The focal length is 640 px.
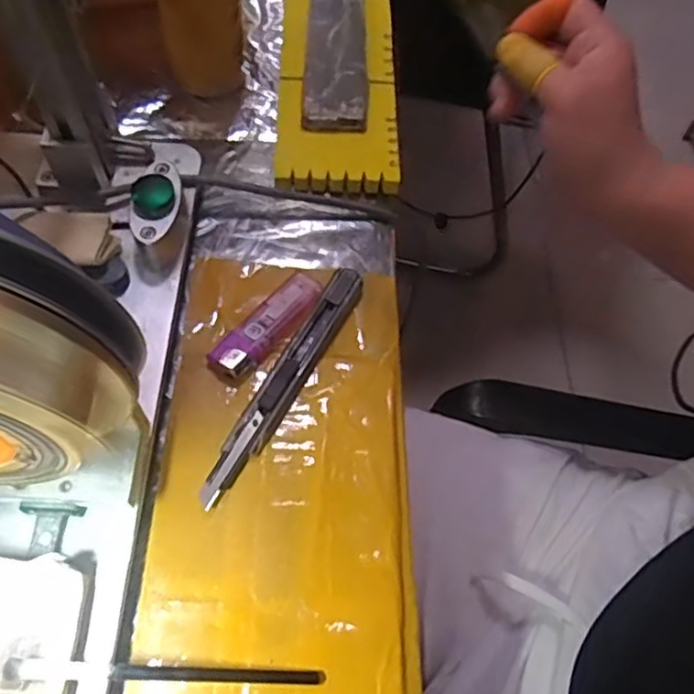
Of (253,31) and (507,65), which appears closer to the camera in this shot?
(507,65)

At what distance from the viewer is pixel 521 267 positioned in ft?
4.424

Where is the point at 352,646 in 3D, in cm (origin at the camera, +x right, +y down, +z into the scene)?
(0.3, 13.9, 29.2)

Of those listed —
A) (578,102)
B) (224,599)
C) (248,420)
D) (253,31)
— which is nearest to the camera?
(224,599)

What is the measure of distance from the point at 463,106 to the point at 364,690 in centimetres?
96.3

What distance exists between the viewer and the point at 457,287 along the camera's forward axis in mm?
1381

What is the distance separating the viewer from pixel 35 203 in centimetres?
37.1

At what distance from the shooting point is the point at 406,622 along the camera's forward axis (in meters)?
0.301

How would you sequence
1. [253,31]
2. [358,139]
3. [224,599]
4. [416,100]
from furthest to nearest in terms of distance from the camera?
[416,100], [253,31], [358,139], [224,599]

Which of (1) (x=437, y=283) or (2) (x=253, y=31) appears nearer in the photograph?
(2) (x=253, y=31)

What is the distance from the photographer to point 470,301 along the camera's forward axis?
4.559ft

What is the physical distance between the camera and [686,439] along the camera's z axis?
536 mm

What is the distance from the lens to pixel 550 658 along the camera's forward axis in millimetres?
398

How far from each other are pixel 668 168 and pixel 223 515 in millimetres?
321

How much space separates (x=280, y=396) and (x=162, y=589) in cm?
11.1

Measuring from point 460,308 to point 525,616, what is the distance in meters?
0.997

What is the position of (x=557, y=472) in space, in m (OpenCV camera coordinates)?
(0.166, 0.100, 0.513)

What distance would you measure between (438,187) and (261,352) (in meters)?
0.905

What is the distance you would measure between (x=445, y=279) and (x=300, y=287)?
3.386 ft

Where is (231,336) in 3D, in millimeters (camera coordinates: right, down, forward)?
(-64, -6, 355)

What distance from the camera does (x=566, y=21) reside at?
42.2 cm

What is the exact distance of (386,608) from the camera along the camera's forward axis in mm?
303

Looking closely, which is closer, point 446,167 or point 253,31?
point 253,31
